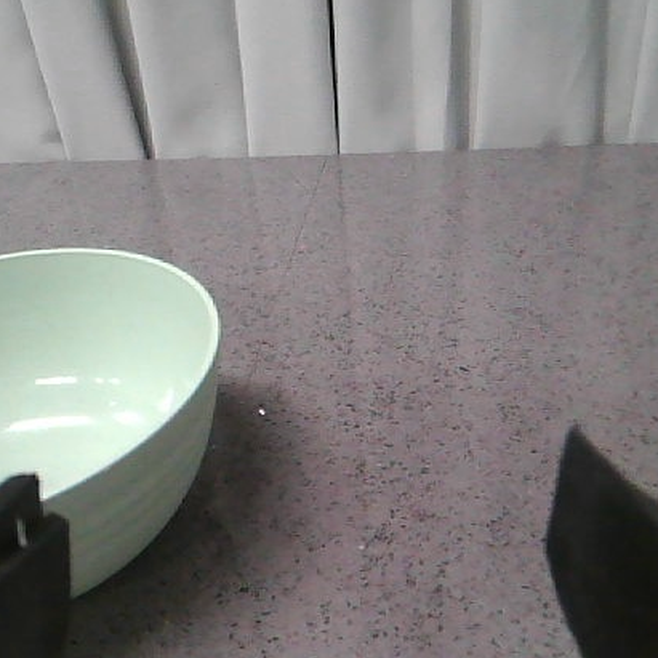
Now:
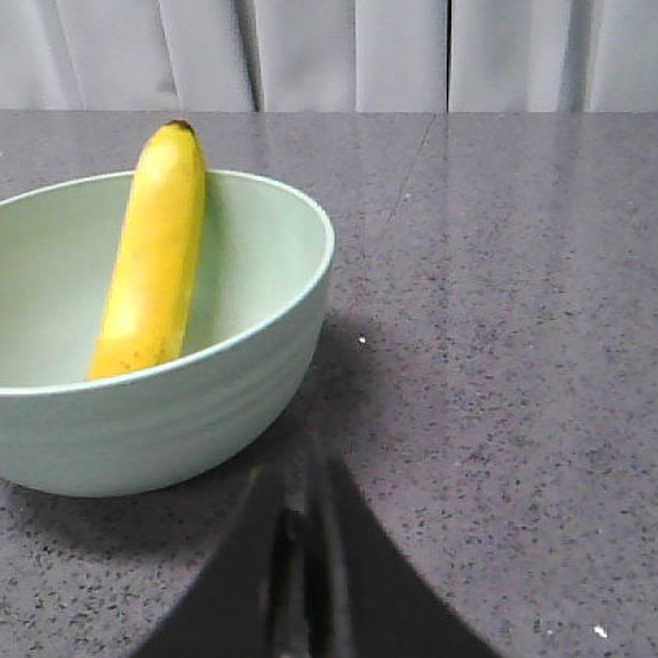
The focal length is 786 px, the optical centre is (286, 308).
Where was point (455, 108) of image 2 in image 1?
[346, 149]
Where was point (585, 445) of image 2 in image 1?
[485, 515]
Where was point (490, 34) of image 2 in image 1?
[375, 76]
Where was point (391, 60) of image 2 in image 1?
[280, 103]
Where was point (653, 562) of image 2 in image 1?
[556, 641]
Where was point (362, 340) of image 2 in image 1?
[261, 411]
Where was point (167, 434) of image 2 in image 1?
hidden
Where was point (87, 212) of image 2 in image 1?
out of view
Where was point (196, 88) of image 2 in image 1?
[82, 137]
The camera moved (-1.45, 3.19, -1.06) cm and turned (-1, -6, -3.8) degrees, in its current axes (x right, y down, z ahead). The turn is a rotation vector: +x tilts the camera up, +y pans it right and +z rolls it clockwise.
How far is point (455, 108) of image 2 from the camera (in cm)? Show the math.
In image 1: (346, 149)
Lens distortion: small
Without the rotation = (346, 149) rotated by (1, 6, 3.8) degrees = (441, 139)
Shift in y = 139 − 108 = 31 px
Pixels from centre = 139 − 308 = -169 px
Depth = (focal length × move down − pixels from centre × move ahead) / shift = (786 × 3.19 − (-169) × (-1.06)) / 31 = (2507.34 − 179.14) / 31 = 2328.2 / 31 = 75.1 cm
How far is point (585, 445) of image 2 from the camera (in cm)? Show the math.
In image 1: (485, 515)
Lens distortion: small
Without the rotation = (485, 515) rotated by (1, 6, 3.8) degrees = (560, 523)
Shift in y = 523 − 445 = 78 px
Pixels from centre = 523 − 308 = 215 px
Depth = (focal length × move down − pixels from centre × move ahead) / shift = (786 × 3.19 − 215 × (-1.06)) / 78 = (2507.34 − (-227.9)) / 78 = 2735.24 / 78 = 35.1 cm
